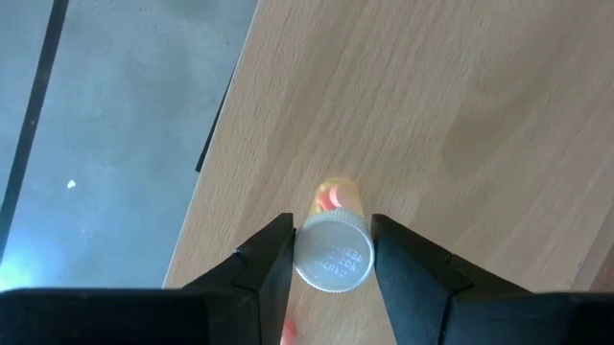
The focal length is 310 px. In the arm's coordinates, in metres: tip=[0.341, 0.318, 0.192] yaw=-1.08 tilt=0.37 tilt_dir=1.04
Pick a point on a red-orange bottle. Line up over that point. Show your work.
Red-orange bottle: at (334, 243)
Going straight down, the gripper lands at: (337, 229)
Offset right in the picture: about 0.000 m
Offset up in the picture: about -0.001 m
Picture right, in the arm's axes = (cos(yaw), sin(yaw)) = (cos(-1.08), sin(-1.08)) = (0.471, -0.882)
Picture up, in the arm's axes = (-sin(yaw), cos(yaw)) = (0.882, 0.471)
Move = offset right * picture right + offset up * picture up = 0.000 * (0.471, -0.882) + (-0.001) * (0.882, 0.471) = (-0.001, 0.000) m
New position = tip + move = (0.341, 0.318) + (-0.001, 0.000) = (0.340, 0.318) m
Length of the move = sqrt((-0.001)^2 + 0.000^2) = 0.001 m
Lined up already (within 0.02 m)? 0.001 < 0.02, so yes
